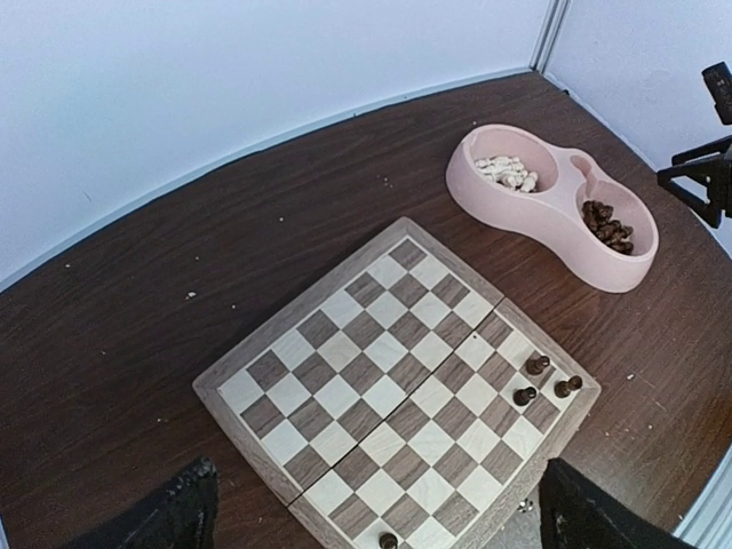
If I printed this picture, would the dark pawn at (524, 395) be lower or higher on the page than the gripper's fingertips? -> In the picture, the dark pawn at (524, 395) appears higher than the gripper's fingertips.
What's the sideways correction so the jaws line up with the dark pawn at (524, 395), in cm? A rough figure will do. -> To line the gripper up with the dark pawn at (524, 395), it needs to move 13 cm right.
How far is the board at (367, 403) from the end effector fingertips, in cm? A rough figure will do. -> The gap between the jaw tips and the board at (367, 403) is about 24 cm.
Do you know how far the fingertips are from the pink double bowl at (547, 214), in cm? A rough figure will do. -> The pink double bowl at (547, 214) sits 41 cm from the gripper's fingertips.
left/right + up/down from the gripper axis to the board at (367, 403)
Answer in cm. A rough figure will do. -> In the end effector's frame, pointing the fingers straight at the board at (367, 403) calls for a shift of 1 cm left and 14 cm down.
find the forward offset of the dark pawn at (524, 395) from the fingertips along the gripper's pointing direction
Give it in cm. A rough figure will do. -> In the gripper's forward direction, the gap from the tips to the dark pawn at (524, 395) measures 19 cm.
